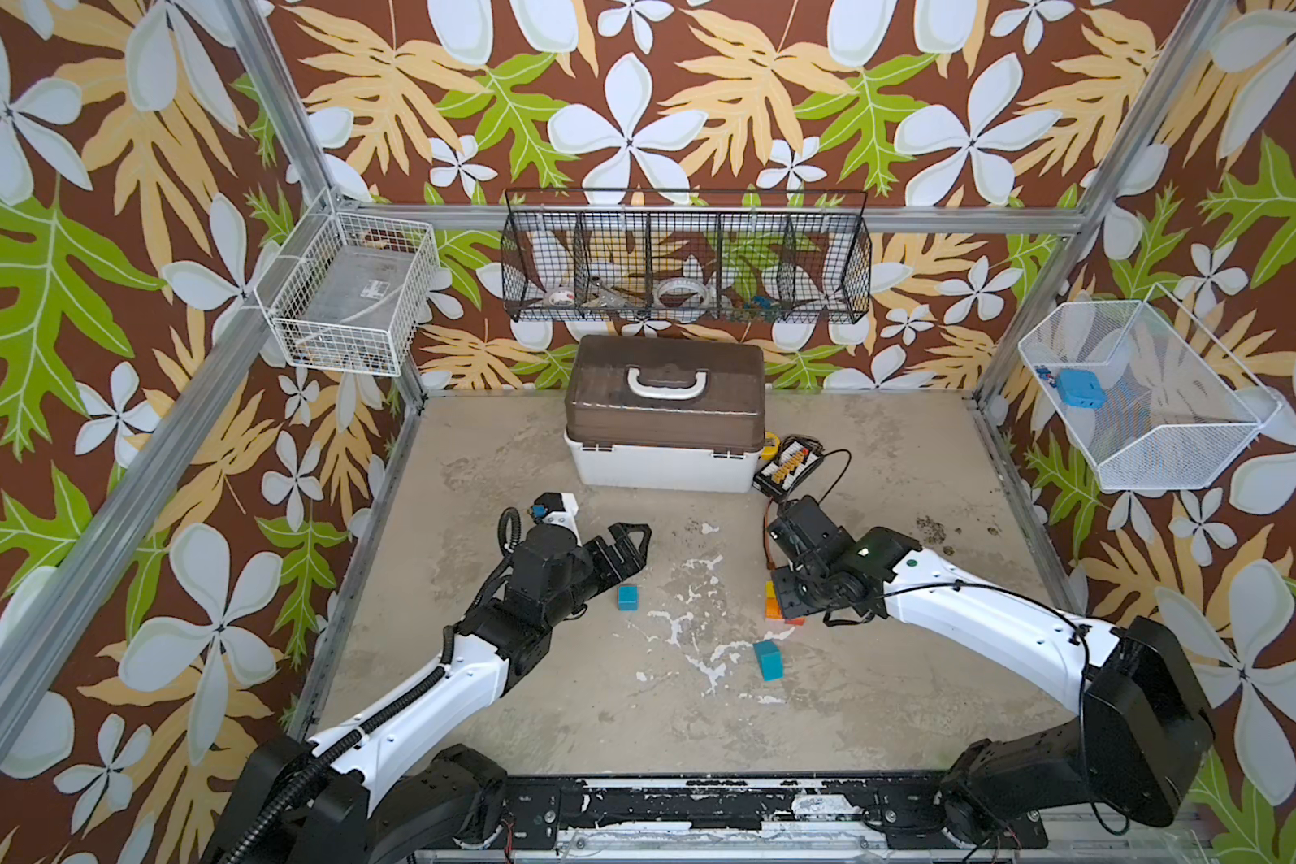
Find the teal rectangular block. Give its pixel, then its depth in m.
(769, 658), 0.883 m
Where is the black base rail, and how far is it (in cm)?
(840, 812), 76.6 cm
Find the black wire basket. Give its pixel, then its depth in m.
(581, 253), 0.980 m
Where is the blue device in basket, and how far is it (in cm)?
(1078, 388), 87.4 cm
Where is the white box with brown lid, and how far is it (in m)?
(640, 412), 0.908 m
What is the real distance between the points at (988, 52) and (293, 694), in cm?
132.0
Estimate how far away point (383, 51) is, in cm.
78.4
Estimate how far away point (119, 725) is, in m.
0.58
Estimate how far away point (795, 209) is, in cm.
94.8
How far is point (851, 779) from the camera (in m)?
0.79
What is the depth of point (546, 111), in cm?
83.8
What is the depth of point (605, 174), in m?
0.91
